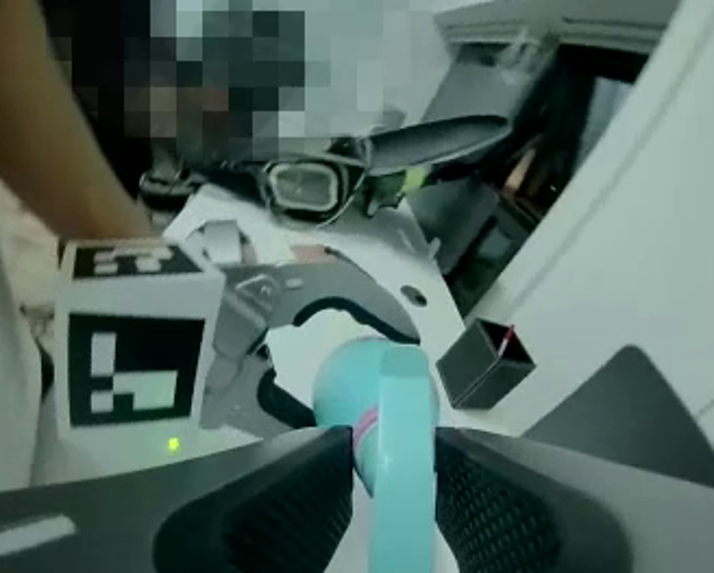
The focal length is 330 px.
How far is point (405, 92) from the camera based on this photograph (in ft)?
7.701

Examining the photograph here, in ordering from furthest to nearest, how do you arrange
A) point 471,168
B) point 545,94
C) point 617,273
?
point 545,94, point 471,168, point 617,273

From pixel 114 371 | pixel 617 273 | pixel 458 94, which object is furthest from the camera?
pixel 458 94

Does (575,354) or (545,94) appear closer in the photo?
(575,354)

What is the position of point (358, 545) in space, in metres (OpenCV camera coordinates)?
(-0.005, 0.252, 0.279)

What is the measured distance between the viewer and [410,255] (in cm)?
80.4

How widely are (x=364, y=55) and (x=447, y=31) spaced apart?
65.9 centimetres

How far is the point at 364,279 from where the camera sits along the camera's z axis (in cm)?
19.1

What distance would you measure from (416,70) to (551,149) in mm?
1527

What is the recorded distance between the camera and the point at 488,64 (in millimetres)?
1618

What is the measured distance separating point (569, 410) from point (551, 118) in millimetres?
1376

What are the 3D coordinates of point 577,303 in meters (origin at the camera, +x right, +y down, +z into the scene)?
(0.477, 0.046, 0.620)

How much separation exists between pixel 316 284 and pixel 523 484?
0.138 meters

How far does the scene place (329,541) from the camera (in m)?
0.096

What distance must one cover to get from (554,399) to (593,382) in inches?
13.03

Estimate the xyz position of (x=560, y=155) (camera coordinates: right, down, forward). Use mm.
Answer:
(910, -583, 1235)

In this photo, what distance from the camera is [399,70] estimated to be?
88.16 inches

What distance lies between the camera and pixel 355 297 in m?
0.189

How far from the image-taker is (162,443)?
128mm

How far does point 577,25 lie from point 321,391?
4.919 feet

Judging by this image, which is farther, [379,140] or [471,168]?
[379,140]

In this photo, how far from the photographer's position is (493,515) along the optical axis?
0.237 ft

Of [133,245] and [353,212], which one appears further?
[353,212]
